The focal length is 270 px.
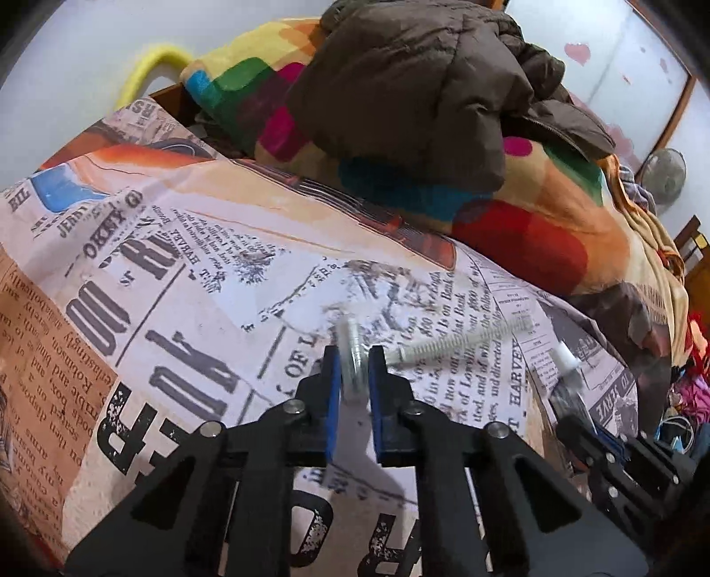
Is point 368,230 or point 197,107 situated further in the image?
point 197,107

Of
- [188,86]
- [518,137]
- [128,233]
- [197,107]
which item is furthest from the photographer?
[197,107]

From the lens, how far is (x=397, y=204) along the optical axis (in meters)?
0.279

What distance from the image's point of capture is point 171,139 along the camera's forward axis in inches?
11.94

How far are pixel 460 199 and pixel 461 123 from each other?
12.1cm

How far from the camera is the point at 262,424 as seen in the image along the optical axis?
0.069 m

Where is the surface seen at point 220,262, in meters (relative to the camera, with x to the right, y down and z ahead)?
(-0.081, -0.014, 0.148)

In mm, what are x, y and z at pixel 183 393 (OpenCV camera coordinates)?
(-81, 50, 102)

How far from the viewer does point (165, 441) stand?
0.281ft

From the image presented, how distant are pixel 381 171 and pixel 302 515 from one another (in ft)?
0.945

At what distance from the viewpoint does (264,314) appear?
0.137 metres

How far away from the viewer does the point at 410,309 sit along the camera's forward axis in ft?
0.513

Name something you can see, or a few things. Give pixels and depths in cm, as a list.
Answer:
- newspaper-print bed cover (186,310): 12.6 cm

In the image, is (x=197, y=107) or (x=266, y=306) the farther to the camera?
(x=197, y=107)

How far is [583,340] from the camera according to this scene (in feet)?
0.607

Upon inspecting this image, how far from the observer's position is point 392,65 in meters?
0.137

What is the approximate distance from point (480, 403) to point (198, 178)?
258mm

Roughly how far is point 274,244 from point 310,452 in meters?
0.130
